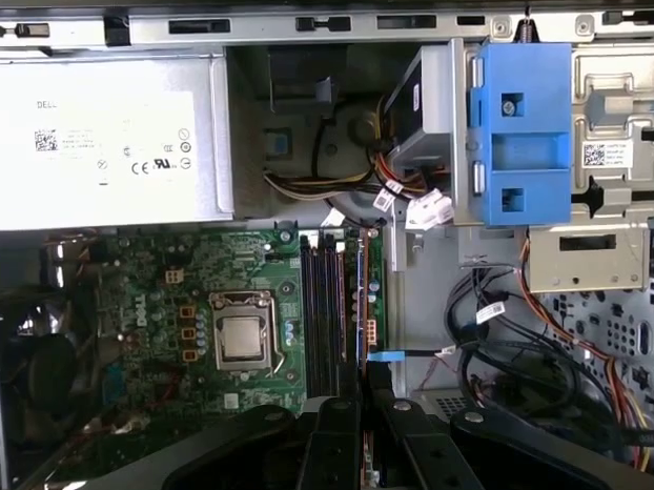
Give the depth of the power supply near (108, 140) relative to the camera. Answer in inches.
Estimated at 7.7 inches.

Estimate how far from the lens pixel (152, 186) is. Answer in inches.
7.8 inches from the camera.

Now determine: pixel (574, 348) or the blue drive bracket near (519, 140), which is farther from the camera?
Pixel (574, 348), I'd say.

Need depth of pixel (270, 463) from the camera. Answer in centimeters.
That's 10.3 centimeters.

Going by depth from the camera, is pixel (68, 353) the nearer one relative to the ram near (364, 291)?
yep

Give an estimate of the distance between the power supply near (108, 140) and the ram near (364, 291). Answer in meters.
It's about 0.213 meters.

